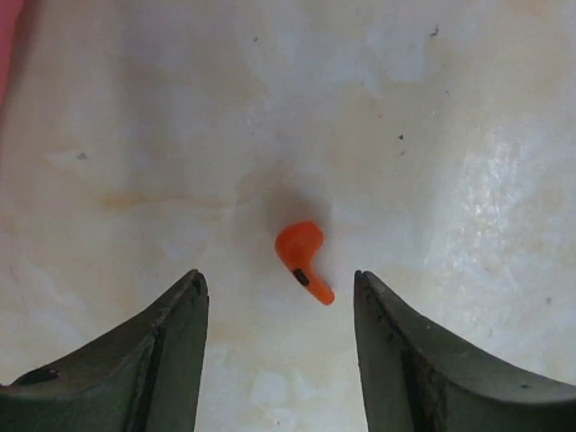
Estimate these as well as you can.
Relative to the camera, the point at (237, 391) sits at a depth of 19 cm.
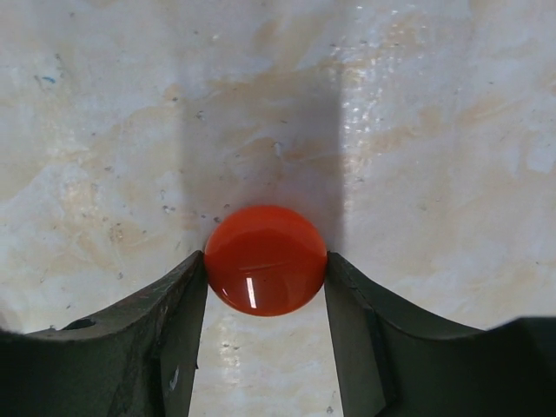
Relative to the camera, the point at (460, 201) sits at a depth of 14 cm.
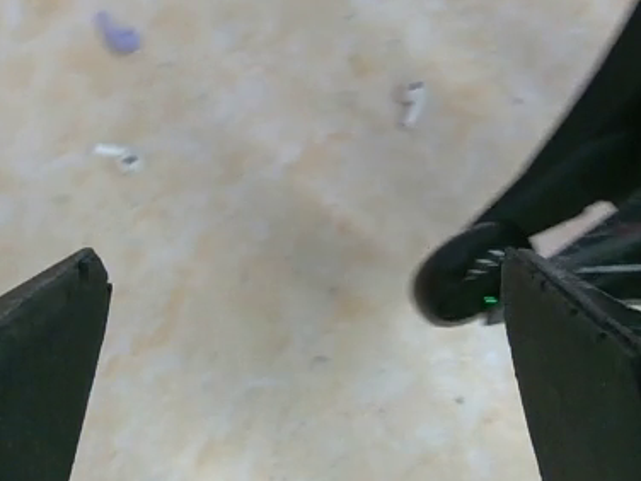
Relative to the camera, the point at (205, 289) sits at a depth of 39 cm.
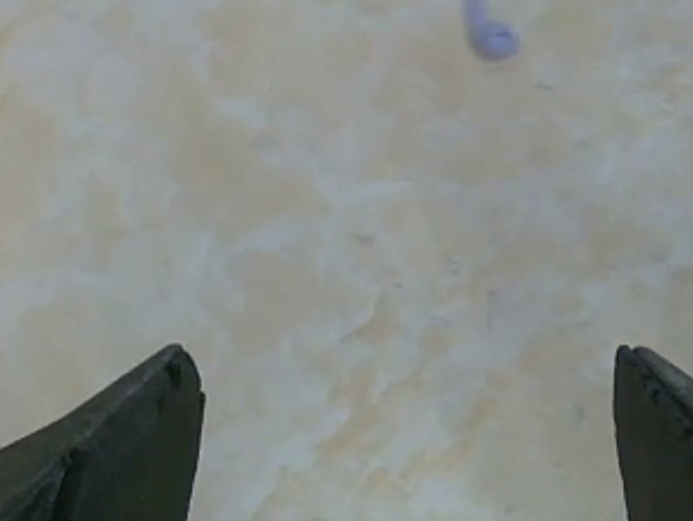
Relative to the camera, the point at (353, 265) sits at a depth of 38 cm.
